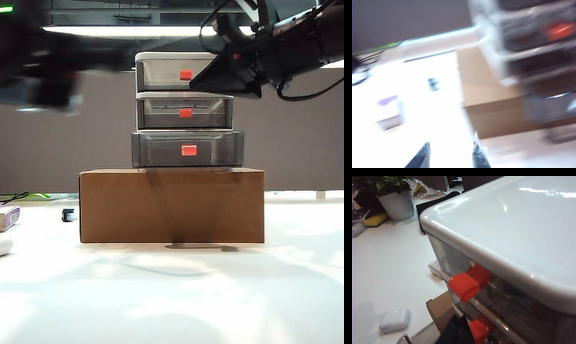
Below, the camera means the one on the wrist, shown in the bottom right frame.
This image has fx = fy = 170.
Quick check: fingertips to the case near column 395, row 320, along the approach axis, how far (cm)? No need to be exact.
Estimated 16 cm.
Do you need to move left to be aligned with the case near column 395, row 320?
yes
